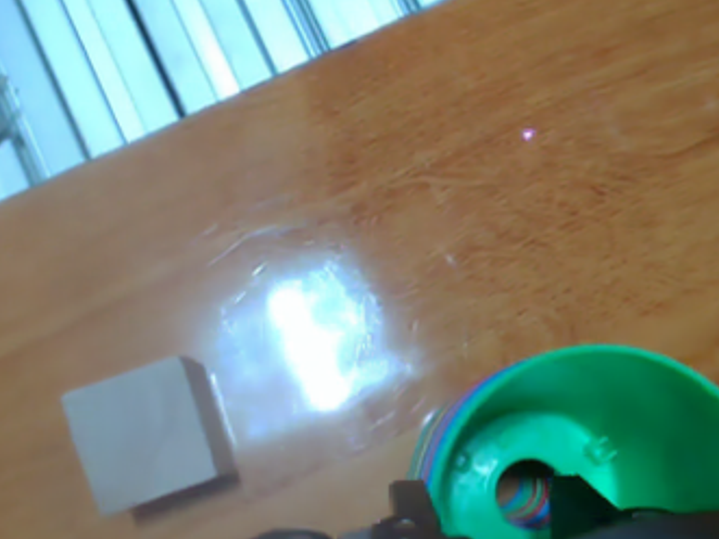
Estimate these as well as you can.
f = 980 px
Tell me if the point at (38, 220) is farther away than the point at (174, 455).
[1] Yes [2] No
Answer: [1]
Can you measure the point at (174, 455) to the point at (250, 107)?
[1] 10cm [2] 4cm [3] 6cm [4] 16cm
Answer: [4]
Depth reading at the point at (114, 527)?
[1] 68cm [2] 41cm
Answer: [2]
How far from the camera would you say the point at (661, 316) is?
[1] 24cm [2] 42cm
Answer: [2]
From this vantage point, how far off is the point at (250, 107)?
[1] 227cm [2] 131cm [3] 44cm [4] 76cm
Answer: [3]
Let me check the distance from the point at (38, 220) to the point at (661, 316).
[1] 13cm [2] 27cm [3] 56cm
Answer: [2]
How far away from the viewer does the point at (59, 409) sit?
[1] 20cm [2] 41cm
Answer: [2]
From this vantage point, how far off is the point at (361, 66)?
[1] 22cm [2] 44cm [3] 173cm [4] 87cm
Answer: [2]
